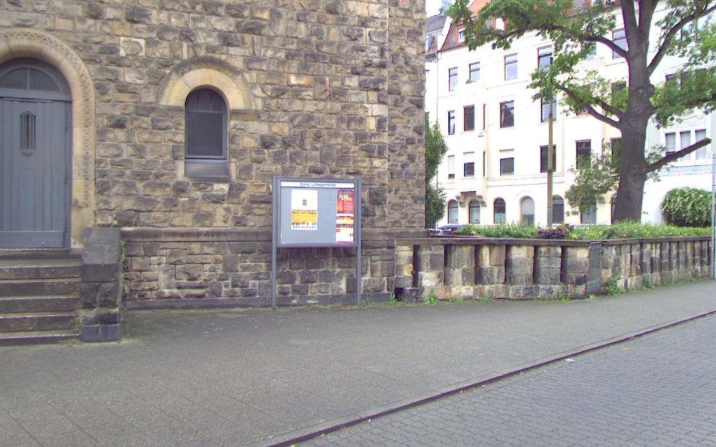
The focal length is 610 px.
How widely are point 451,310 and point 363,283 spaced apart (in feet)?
4.92

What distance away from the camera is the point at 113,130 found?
8.74m

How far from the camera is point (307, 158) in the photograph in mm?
9842

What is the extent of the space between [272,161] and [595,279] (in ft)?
22.5

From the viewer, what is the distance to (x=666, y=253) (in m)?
14.9

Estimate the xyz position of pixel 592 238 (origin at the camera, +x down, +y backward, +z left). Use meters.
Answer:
(0.29, -12.87, -4.81)

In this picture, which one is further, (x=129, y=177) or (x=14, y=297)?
(x=129, y=177)

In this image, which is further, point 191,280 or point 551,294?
point 551,294

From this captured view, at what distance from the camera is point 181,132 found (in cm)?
911

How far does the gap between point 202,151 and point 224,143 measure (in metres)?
1.48

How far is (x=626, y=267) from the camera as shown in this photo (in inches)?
518

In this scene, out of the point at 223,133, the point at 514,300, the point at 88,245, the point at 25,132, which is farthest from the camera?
the point at 514,300

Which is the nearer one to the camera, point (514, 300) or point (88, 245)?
point (88, 245)

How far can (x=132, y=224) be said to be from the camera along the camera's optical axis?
8.87 meters

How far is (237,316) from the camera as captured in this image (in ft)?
27.8

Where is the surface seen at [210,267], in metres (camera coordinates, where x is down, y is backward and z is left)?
(0.65, -9.18, 2.27)

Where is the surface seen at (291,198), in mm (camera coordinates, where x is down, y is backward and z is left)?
(-377, -9426, 1045)

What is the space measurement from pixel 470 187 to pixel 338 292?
40944mm

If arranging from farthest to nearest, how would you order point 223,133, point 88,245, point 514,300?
point 514,300 → point 223,133 → point 88,245

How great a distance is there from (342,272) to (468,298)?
2432mm

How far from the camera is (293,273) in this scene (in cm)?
965

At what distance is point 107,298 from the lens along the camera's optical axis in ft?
21.6

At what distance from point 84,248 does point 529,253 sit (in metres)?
7.69
